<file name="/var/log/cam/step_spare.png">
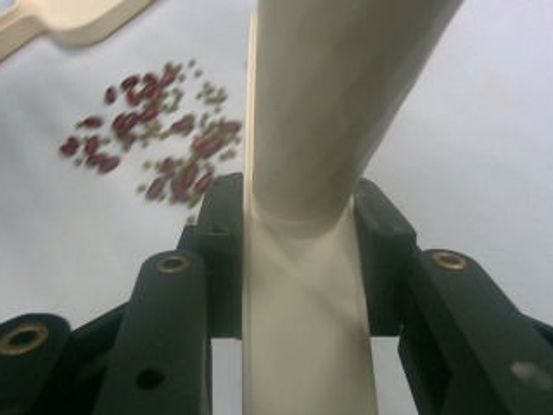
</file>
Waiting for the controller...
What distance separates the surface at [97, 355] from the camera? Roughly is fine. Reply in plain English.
Approximately 7 centimeters.
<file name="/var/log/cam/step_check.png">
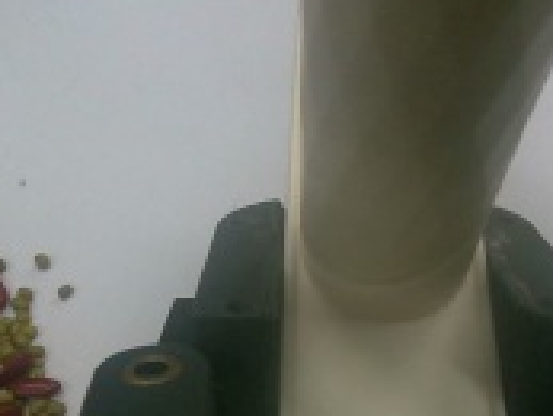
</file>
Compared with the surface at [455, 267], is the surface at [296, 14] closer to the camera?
no
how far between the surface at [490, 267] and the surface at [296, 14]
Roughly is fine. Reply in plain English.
Straight line: 24 centimeters.
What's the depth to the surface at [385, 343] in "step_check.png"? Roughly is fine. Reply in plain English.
It's 9 centimeters away.
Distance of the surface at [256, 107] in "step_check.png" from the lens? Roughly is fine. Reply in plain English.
The camera is 27 centimeters from the surface at [256, 107] in "step_check.png".
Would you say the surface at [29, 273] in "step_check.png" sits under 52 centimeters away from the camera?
yes
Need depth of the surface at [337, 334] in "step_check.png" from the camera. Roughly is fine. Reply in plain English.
9 centimeters or so.
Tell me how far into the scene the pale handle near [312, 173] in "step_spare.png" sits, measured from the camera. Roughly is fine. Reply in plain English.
Looks like 7 centimeters.
